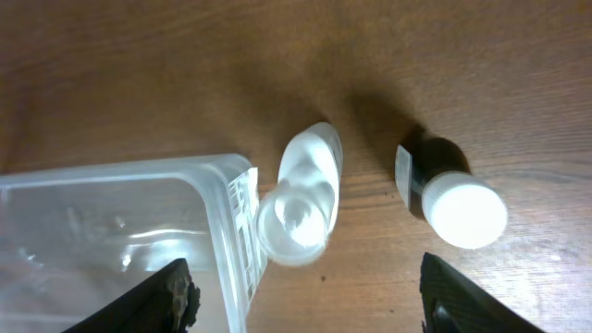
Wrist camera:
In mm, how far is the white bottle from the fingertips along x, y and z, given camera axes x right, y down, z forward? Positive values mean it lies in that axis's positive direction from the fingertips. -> 2, -15, 19
